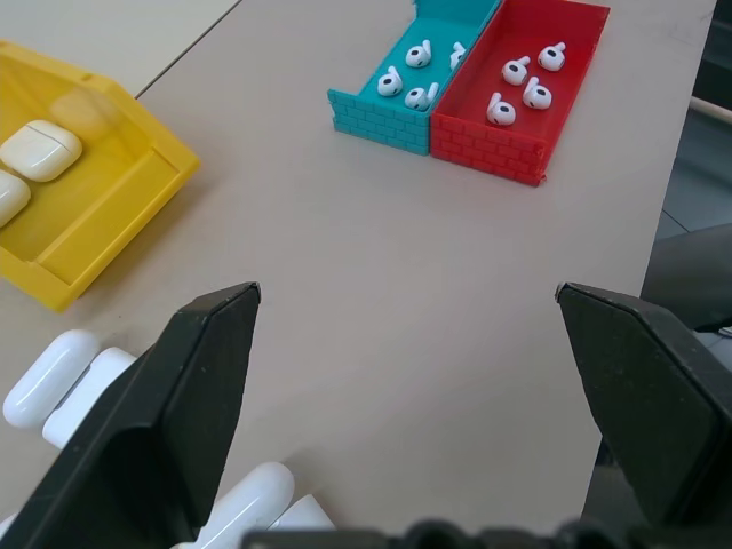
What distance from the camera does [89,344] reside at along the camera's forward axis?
0.22 meters

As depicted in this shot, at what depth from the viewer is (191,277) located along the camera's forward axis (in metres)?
0.26

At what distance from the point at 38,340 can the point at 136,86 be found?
21.9 cm

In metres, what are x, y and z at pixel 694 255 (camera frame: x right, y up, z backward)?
(0.300, 0.019, -0.404)

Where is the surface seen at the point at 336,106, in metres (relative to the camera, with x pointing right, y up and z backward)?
(-0.018, 0.111, -0.293)

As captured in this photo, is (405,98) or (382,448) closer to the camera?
(382,448)

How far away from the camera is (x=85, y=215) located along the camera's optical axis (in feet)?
0.78

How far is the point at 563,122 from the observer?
284mm

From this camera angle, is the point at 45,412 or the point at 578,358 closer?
the point at 578,358

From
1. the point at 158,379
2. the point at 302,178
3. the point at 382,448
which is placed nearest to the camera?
the point at 158,379

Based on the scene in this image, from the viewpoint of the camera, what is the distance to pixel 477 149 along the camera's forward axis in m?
0.27

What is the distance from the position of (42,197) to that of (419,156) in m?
0.25

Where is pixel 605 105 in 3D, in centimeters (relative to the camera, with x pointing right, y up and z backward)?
(15.8, 11.2, -29.3)

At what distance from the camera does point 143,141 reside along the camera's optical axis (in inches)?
10.36

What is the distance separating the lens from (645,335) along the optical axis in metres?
0.07

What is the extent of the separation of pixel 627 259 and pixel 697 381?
19.6cm

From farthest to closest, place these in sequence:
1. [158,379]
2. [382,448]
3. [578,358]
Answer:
[382,448] → [578,358] → [158,379]

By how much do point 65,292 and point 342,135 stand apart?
0.624 feet

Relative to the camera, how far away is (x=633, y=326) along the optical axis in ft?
0.25

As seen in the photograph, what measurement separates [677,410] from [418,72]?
31.3 cm

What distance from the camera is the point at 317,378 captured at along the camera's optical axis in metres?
0.22

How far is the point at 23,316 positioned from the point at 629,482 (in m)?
0.31

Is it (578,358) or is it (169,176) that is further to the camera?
(169,176)
